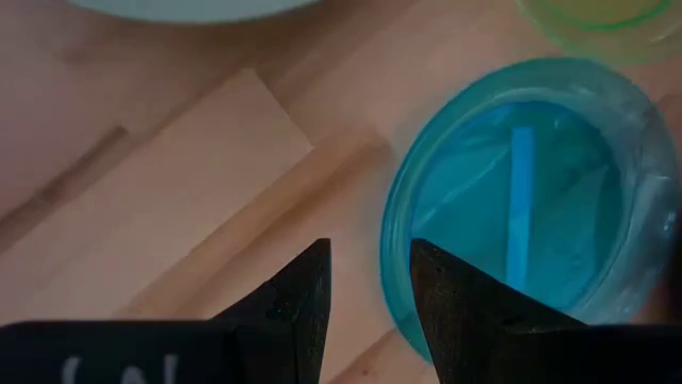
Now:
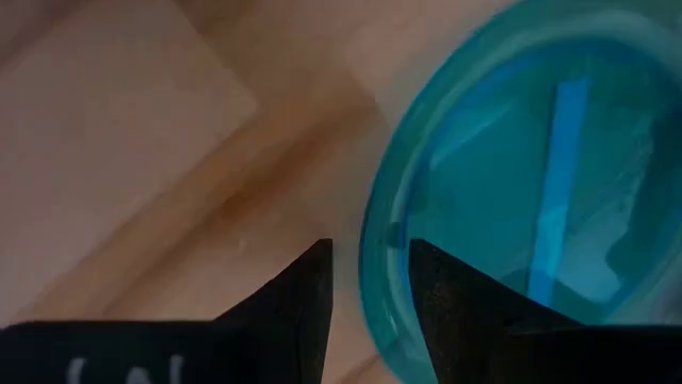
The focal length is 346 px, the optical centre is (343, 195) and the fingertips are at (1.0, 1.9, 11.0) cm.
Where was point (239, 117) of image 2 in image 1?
[298, 155]
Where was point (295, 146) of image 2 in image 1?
[335, 173]
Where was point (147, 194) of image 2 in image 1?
[236, 206]
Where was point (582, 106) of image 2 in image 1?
[532, 143]
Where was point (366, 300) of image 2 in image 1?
[384, 282]
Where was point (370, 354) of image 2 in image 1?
[387, 329]
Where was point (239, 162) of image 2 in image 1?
[297, 185]
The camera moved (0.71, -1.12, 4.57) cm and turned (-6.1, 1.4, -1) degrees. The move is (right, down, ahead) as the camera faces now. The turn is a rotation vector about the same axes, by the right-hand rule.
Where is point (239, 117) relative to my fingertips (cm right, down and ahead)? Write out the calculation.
Same point in image 1: (298, 155)
Lens distortion: small
Without the rotation = (298, 155) rotated by (6.1, -1.4, 1) degrees = (290, 116)
Disparity in x = 290 - 239 = 51 px
Pixels from centre = 290 - 343 = -53 px
Depth = (focal length * move right - pixels from centre * move ahead) / disparity = (346 * 0.71 - (-53) * 4.57) / 51 = (245.66 - (-242.21)) / 51 = 487.87 / 51 = 9.6 cm
Right of the camera = (x - centre x) * depth / focal length = (239 - 343) * 9.6 / 346 = -2.9 cm
Down from the camera = (y - centre y) * depth / focal length = (117 - 195) * 9.6 / 346 = -2.2 cm
Offset = (right, down, depth) - fingertips = (-2.9, -2.2, 9.6) - (1.0, 1.9, 11.0) = (-3.9, -4.1, -1.4) cm
Between the fingers? no
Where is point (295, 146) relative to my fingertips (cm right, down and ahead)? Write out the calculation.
Same point in image 1: (335, 173)
Lens distortion: small
Without the rotation = (335, 173) rotated by (6.1, -1.4, 1) degrees = (327, 135)
Disparity in x = 327 - 295 = 32 px
Pixels from centre = 327 - 343 = -16 px
Depth = (focal length * move right - pixels from centre * move ahead) / disparity = (346 * 0.71 - (-16) * 4.57) / 32 = (245.66 - (-73.12)) / 32 = 318.78 / 32 = 10.0 cm
Right of the camera = (x - centre x) * depth / focal length = (295 - 343) * 10.0 / 346 = -1.4 cm
Down from the camera = (y - centre y) * depth / focal length = (146 - 195) * 10.0 / 346 = -1.4 cm
Offset = (right, down, depth) - fingertips = (-1.4, -1.4, 10.0) - (1.0, 1.9, 11.0) = (-2.4, -3.3, -1.0) cm
Between the fingers? no
